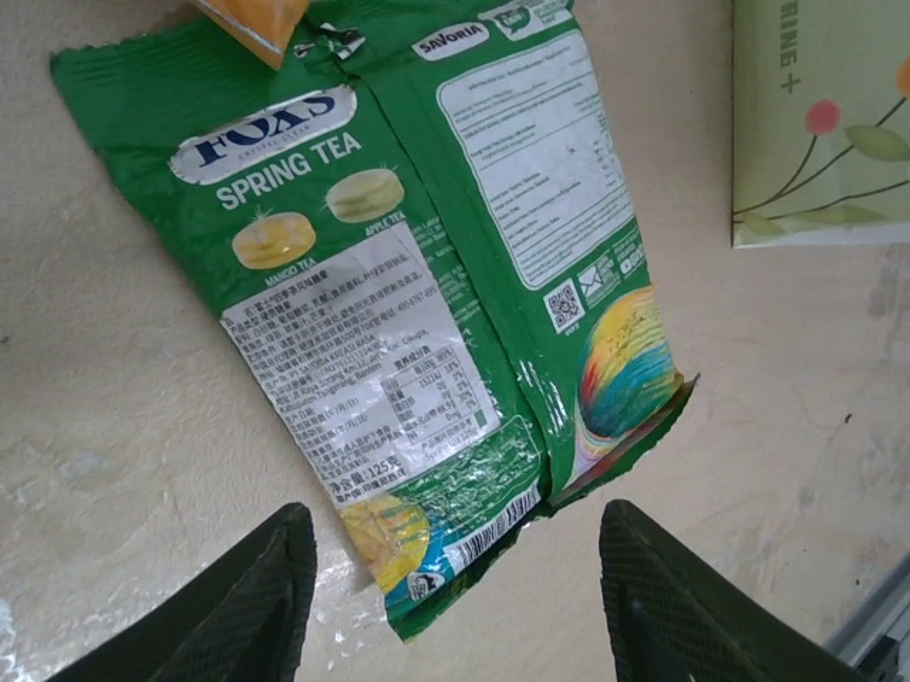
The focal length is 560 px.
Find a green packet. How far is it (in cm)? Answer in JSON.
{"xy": [395, 213], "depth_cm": 13.2}
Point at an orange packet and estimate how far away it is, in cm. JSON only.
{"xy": [263, 24], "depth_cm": 12.0}
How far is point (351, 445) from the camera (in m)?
0.14
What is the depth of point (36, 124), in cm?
11.2
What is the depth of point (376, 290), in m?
0.13
